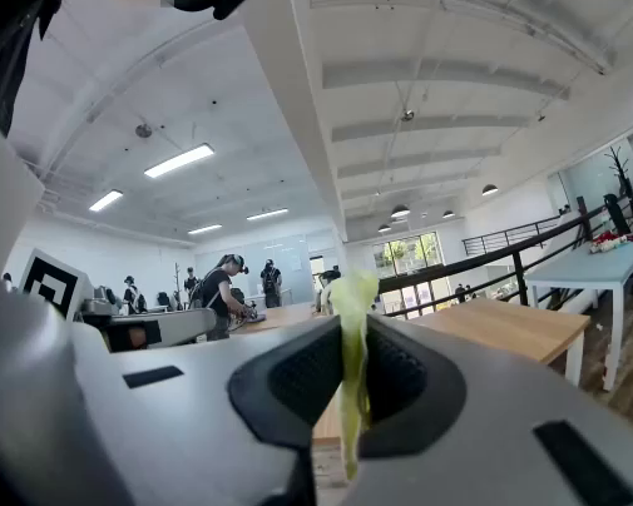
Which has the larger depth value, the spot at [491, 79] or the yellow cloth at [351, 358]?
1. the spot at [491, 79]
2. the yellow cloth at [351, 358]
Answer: 1.
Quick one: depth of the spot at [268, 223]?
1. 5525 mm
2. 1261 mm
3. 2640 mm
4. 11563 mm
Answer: 1.
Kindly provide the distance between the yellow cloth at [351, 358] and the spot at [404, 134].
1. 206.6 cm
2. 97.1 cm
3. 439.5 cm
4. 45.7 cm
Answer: 3.
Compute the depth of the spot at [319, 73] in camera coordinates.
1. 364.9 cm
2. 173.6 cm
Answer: 2.
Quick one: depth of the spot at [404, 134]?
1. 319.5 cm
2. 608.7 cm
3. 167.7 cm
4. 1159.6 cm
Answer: 1.
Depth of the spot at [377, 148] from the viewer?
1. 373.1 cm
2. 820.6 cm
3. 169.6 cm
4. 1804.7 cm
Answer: 1.
